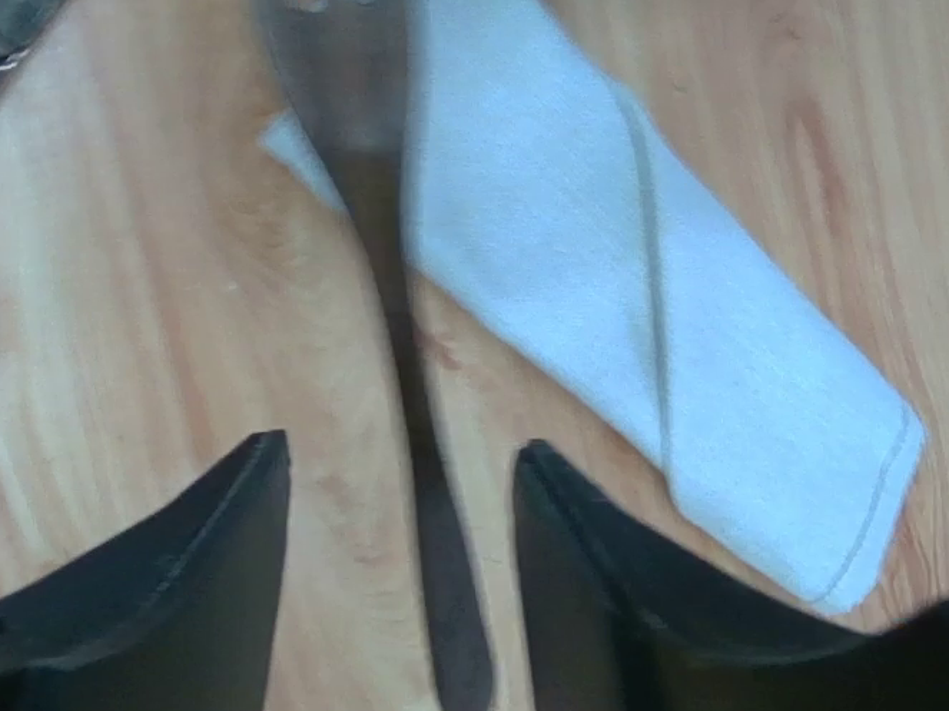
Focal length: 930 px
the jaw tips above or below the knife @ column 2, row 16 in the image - below
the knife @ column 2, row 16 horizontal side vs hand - left
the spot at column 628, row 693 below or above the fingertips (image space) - below
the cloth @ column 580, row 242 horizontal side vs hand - right
